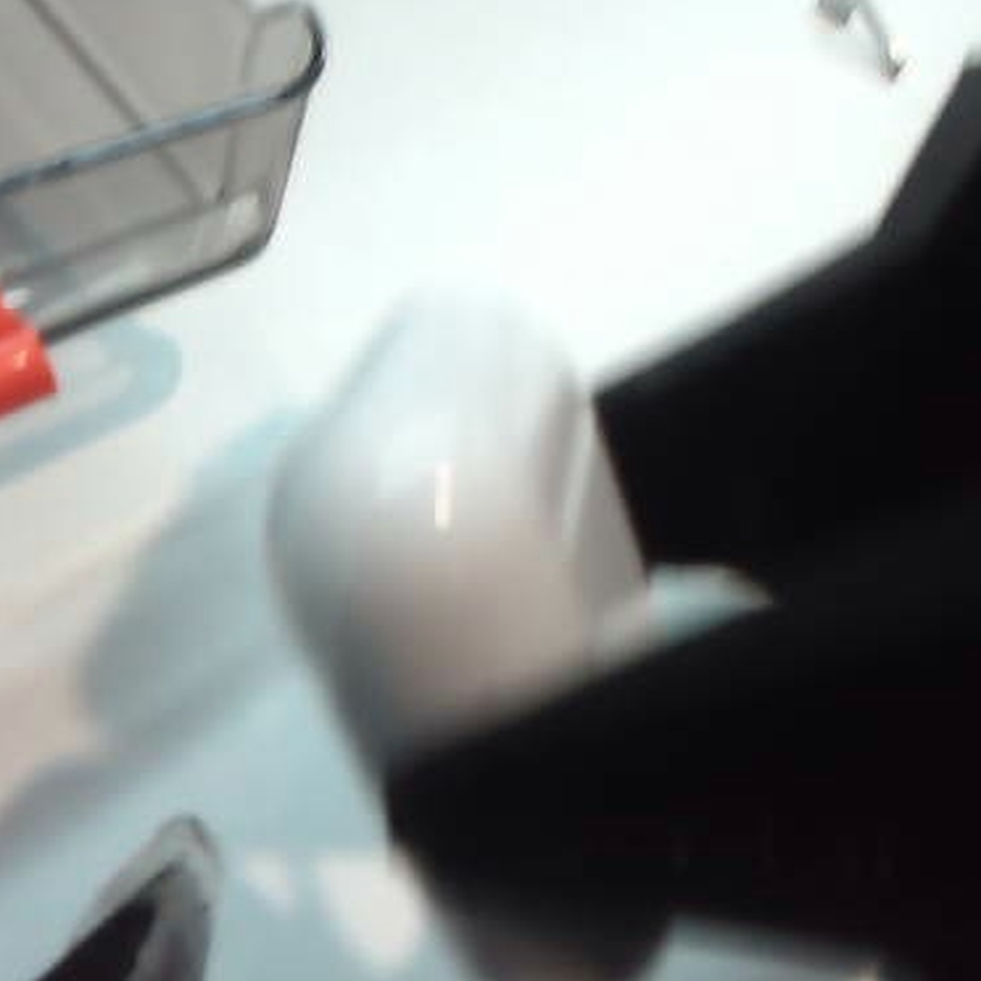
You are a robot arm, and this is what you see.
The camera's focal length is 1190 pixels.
> Camera-to-case at (x=454, y=547) range in millimeters? A rough figure will do. Return JSON.
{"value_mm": 77}
> In the image, to point at the case at (x=454, y=547), up or down for the end effector? Return JSON.
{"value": "up"}
> For the case at (x=454, y=547), what's the left/right correction for the gripper in millimeters? A rough figure will do. Return JSON. Use signs: + is right.
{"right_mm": -3}
